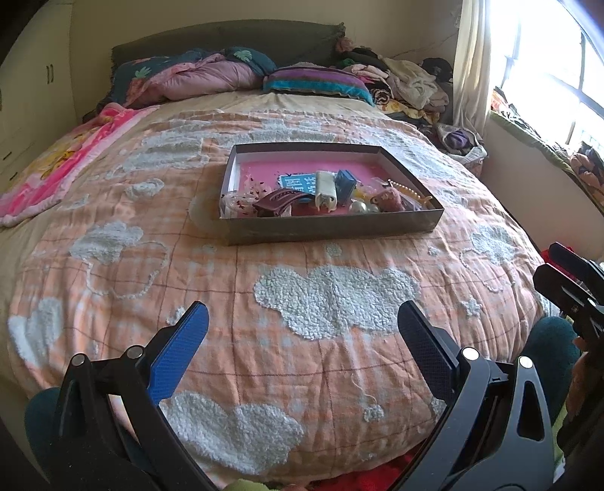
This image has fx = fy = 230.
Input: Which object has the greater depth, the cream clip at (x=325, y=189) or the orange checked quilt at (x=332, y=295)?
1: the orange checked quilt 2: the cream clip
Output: 2
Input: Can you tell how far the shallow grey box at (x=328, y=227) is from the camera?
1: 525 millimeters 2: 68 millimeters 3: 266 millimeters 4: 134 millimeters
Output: 3
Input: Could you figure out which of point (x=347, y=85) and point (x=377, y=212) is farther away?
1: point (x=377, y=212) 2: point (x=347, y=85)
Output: 2
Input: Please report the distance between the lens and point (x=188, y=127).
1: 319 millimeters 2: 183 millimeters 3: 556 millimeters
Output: 3
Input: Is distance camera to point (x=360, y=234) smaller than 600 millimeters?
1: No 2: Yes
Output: 2
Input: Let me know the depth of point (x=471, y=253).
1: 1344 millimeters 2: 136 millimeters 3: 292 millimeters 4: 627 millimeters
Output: 3
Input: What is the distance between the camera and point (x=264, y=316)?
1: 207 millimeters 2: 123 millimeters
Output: 1
